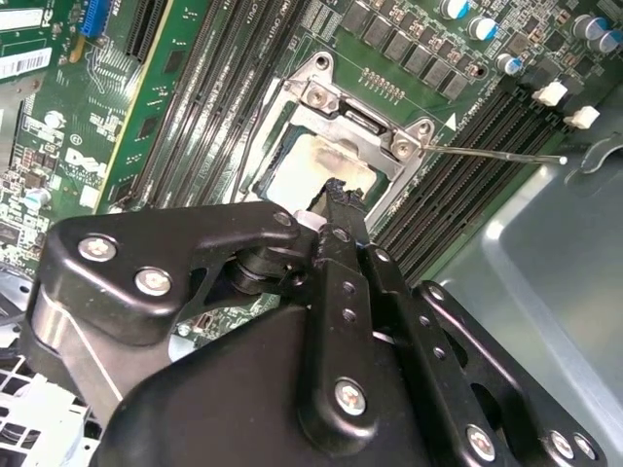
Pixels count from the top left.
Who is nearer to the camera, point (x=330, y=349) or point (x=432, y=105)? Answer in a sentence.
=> Of the two, point (x=330, y=349) and point (x=432, y=105), the one nearest the camera is point (x=330, y=349).
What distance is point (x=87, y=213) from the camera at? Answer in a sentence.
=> Seen from the camera, point (x=87, y=213) lies at a depth of 0.201 meters.
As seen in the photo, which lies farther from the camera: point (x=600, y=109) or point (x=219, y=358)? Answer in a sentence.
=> Of point (x=600, y=109) and point (x=219, y=358), the camera is farther from point (x=600, y=109).
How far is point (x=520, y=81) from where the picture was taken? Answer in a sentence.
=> The picture puts point (x=520, y=81) at a depth of 0.158 meters.
